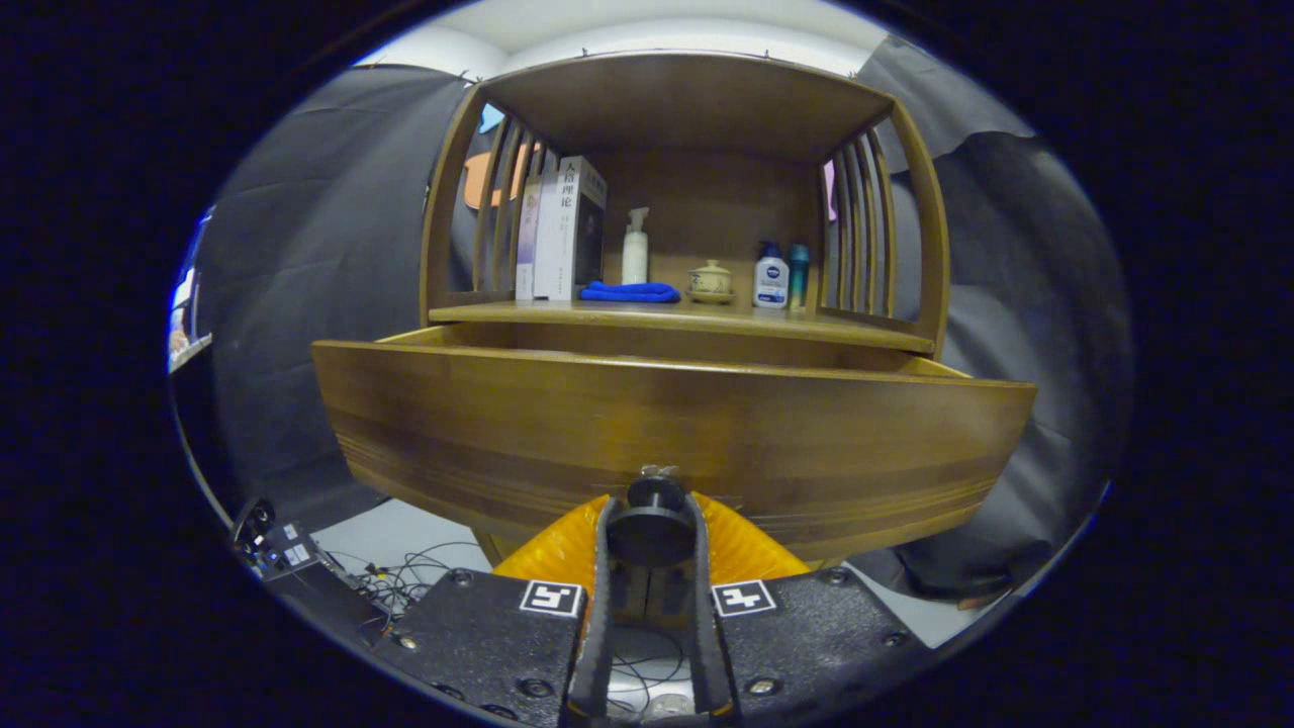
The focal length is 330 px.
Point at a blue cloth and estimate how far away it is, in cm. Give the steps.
Pixel: (640, 291)
Edges: (582, 290), (678, 293)
Size in pixels = sqrt((678 - 582)^2 + (293 - 290)^2) = 96 px
Physical size: about 14.1 cm
Distance = focal length * physical size / size in pixels = 330 * 14.1 / 96 = 48.5 cm
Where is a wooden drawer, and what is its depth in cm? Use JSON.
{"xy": [500, 418], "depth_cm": 14.1}
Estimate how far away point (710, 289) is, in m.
0.512
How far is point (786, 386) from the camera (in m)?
0.132
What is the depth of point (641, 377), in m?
0.134
